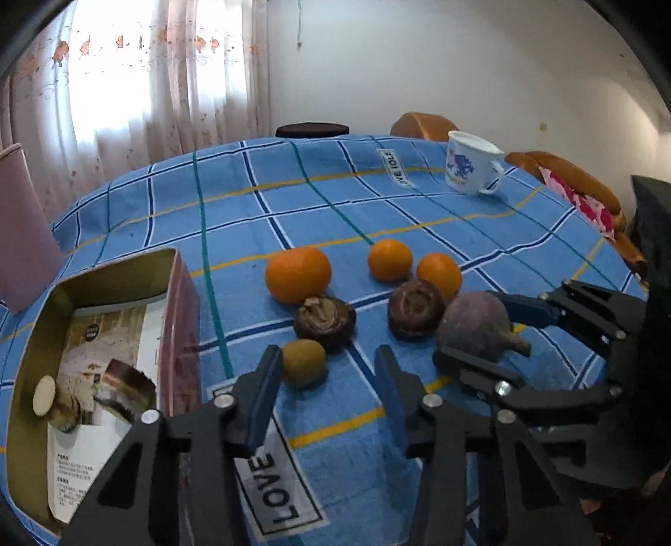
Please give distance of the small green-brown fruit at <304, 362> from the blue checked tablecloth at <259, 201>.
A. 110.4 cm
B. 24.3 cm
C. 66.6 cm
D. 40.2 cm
B
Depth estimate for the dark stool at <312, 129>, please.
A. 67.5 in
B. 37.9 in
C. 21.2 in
A
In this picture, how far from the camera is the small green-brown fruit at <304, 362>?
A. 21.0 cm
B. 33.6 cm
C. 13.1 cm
C
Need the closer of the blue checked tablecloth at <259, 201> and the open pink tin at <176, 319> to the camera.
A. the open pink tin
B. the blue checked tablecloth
A
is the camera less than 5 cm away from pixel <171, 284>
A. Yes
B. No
B
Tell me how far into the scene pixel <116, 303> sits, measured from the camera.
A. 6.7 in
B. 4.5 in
A
